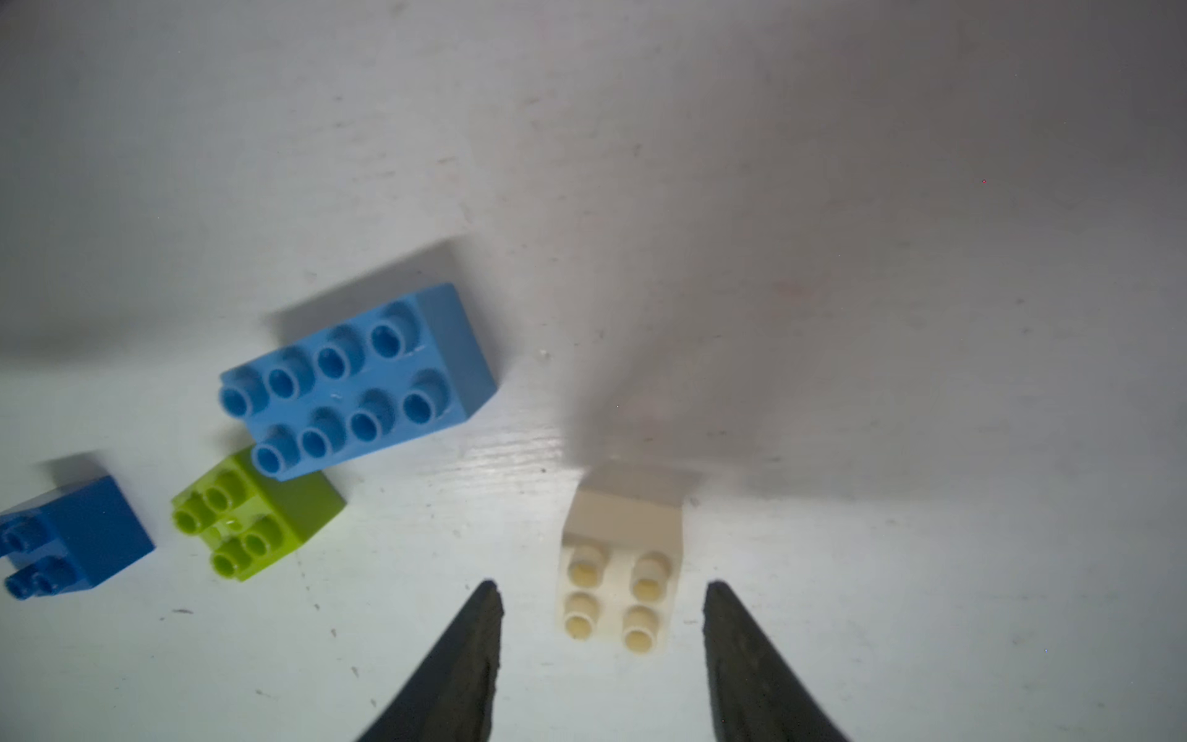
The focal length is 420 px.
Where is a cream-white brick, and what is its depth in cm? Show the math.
Location: (620, 527)
Endpoints: (561, 550), (681, 565)
Size in pixels = sqrt((681 - 561)^2 + (565 - 550)^2) = 121 px
True size: about 3.2 cm
Distance = focal length * true size / size in pixels = 420 * 3.2 / 121 = 11.1 cm
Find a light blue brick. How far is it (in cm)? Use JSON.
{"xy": [358, 379], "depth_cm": 10.4}
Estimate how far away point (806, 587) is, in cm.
12.7
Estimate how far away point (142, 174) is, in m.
0.115
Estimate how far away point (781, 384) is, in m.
0.110
